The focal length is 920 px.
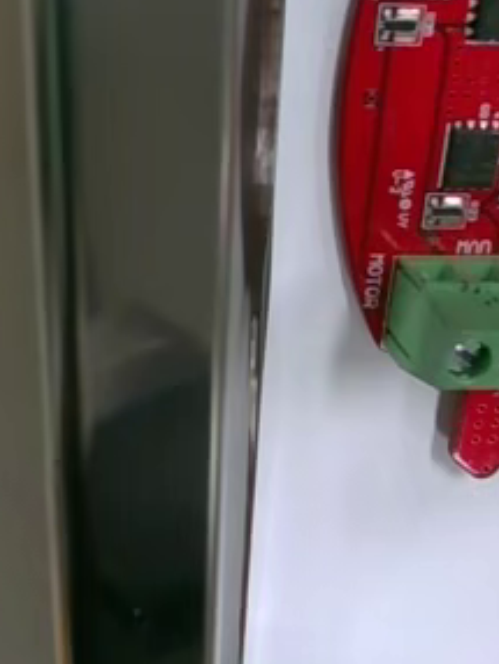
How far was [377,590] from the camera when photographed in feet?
0.47

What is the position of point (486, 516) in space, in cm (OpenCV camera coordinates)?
(3.6, 2.8, 14.5)

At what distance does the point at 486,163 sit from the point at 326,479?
0.05 metres

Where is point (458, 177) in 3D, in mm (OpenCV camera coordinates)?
(26, -20, 120)

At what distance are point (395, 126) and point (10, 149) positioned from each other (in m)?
0.05

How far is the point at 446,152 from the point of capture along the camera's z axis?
11.8cm

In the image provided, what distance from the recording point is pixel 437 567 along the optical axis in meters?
0.15

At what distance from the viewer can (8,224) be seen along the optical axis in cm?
9.9

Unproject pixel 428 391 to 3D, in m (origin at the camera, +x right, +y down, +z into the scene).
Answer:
(0.025, 0.008, 0.132)

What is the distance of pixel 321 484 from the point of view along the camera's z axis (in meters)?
0.13

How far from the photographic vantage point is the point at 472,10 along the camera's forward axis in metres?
0.11

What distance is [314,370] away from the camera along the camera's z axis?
4.89 inches

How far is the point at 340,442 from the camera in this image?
0.428ft

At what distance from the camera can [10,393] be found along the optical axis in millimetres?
107
